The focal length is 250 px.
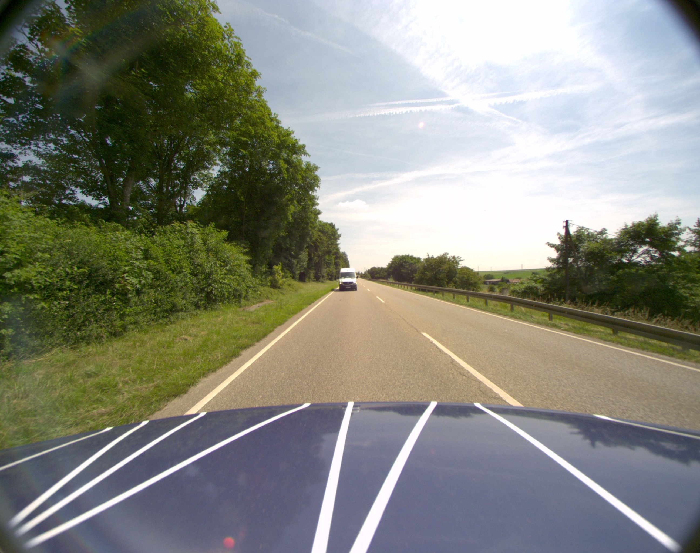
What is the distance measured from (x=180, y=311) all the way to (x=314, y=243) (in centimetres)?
4027

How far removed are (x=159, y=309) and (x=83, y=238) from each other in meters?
2.55

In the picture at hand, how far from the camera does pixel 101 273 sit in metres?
5.78

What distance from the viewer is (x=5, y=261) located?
12.7ft

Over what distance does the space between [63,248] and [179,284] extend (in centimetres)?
313

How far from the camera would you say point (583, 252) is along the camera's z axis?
25.9 metres

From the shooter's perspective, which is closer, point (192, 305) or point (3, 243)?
point (3, 243)

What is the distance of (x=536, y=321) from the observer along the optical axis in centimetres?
858

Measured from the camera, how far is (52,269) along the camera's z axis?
4.83m

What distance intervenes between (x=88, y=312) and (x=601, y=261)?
33090mm

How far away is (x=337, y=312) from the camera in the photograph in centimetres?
1140

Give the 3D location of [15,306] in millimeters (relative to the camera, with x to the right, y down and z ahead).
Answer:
(-5918, 482, 4329)

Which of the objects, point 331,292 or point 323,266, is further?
point 323,266

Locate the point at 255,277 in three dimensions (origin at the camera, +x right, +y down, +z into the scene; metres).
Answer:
(-7.33, -0.13, 18.73)

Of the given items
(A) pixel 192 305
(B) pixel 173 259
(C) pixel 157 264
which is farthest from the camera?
(A) pixel 192 305

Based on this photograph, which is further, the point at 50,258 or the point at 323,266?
the point at 323,266

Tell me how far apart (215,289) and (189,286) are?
1.09 m

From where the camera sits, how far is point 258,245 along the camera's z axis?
19390 mm

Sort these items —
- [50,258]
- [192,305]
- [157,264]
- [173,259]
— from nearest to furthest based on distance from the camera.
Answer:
[50,258], [157,264], [173,259], [192,305]

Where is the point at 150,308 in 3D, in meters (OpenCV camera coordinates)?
(-5.93, 0.87, 7.27)

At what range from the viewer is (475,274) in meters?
23.8

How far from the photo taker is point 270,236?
20.1 m

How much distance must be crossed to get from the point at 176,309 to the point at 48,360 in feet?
10.6
